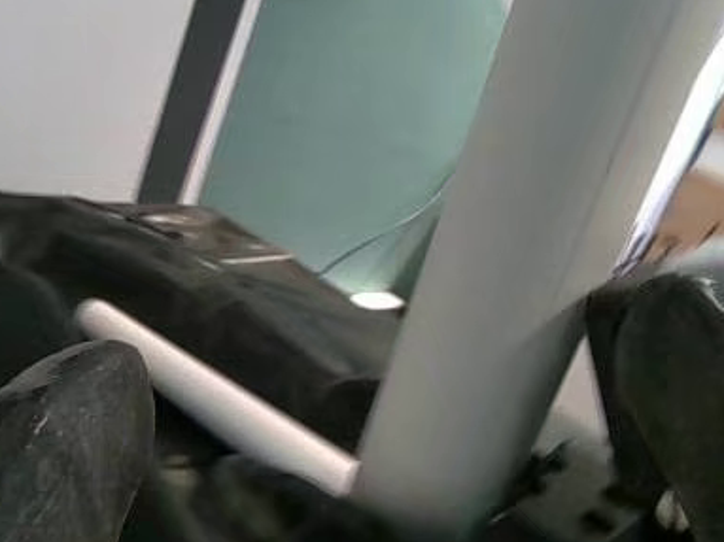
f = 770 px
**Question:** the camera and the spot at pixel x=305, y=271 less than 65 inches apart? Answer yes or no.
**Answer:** Yes

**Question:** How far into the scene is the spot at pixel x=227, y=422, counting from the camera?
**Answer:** Approx. 15.9 inches

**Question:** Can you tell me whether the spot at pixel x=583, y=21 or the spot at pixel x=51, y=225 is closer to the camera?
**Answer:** The spot at pixel x=583, y=21

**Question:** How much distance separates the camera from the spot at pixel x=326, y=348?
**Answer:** Approx. 21.3 inches

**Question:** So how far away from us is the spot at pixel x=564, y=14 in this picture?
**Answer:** Approx. 4.2 inches

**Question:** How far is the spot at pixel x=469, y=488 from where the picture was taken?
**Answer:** Approx. 4.5 inches

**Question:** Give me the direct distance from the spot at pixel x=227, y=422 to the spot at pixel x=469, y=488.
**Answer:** Approx. 12.0 inches

